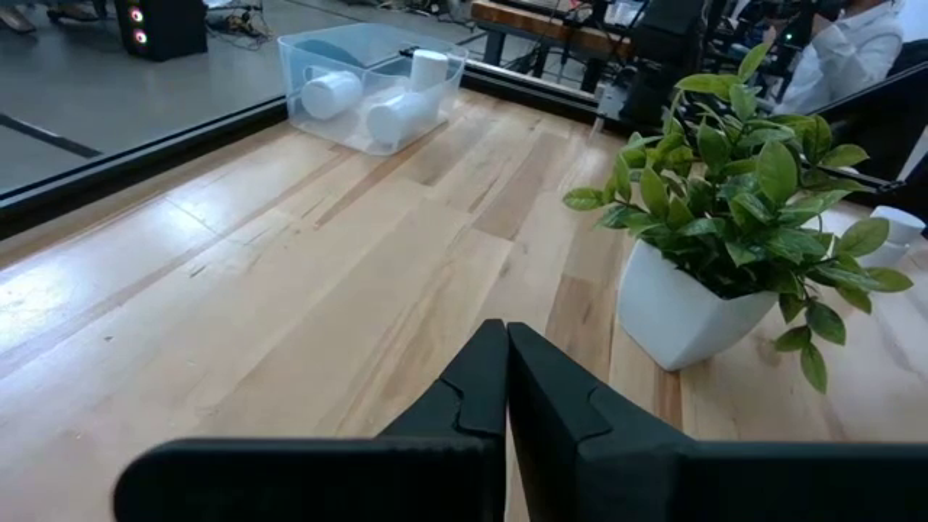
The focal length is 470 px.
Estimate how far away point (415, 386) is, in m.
0.26
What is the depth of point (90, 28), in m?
3.47
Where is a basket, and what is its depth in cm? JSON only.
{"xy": [373, 87], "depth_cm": 46.0}
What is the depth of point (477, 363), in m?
0.08
